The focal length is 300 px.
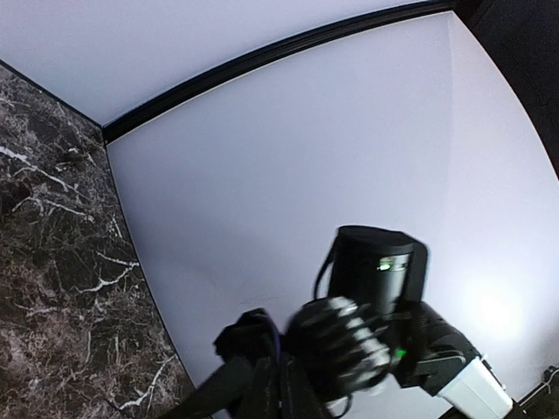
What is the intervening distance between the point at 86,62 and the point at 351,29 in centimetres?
56.4

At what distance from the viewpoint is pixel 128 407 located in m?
0.288

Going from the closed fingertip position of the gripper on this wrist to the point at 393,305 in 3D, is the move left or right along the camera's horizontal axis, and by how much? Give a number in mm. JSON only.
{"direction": "right", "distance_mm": 85}

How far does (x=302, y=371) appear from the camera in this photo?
80 millimetres

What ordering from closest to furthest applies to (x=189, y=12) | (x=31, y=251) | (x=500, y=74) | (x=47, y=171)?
(x=31, y=251) → (x=47, y=171) → (x=189, y=12) → (x=500, y=74)

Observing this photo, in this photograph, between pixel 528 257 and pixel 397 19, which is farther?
pixel 397 19

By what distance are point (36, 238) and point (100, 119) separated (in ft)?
1.277

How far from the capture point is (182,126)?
2.020ft

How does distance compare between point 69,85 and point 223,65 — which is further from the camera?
point 223,65

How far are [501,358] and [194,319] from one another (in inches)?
26.90

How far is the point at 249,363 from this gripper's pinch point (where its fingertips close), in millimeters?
63

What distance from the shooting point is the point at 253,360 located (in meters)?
0.148

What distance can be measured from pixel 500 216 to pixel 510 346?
0.990 feet

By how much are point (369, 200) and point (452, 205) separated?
182 millimetres

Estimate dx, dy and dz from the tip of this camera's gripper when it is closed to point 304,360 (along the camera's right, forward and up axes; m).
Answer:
(0.009, 0.006, 0.001)

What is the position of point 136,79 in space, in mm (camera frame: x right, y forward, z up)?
(-269, 516, 260)

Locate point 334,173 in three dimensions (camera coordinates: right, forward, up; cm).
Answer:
(12.0, 56.9, 7.2)

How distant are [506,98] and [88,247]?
3.035ft

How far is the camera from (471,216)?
0.529 metres

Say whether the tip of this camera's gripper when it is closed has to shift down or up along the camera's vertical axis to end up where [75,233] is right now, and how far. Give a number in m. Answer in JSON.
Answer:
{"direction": "up", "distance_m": 0.022}

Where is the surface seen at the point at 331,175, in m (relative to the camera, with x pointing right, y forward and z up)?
(0.115, 0.570, 0.069)

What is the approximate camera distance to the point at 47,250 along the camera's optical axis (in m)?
0.286

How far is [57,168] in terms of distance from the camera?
357 mm

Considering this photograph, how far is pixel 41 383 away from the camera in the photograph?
0.191 m

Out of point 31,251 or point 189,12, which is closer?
point 31,251

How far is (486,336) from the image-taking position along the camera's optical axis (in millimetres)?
490

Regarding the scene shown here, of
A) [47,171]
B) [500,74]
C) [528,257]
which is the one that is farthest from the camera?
[500,74]
